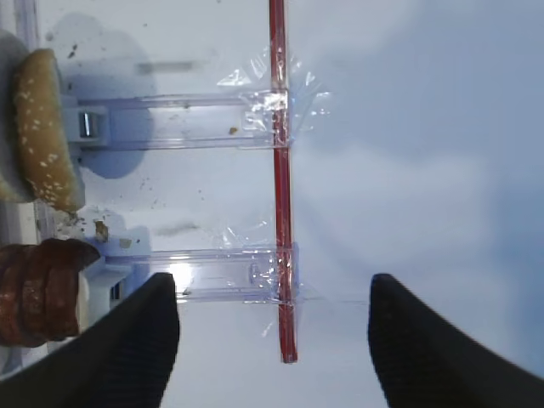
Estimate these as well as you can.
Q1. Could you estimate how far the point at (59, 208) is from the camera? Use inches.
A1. I'd estimate 9 inches.

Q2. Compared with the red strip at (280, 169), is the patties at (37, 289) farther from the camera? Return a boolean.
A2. false

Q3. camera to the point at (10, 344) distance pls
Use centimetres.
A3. Roughly 25 centimetres from the viewpoint.

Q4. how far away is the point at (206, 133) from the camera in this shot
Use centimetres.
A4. I'd say 28 centimetres.

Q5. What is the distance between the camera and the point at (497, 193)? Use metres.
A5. Maybe 0.28 metres.

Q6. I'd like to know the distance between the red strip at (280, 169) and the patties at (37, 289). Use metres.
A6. Around 0.16 metres, point to point.

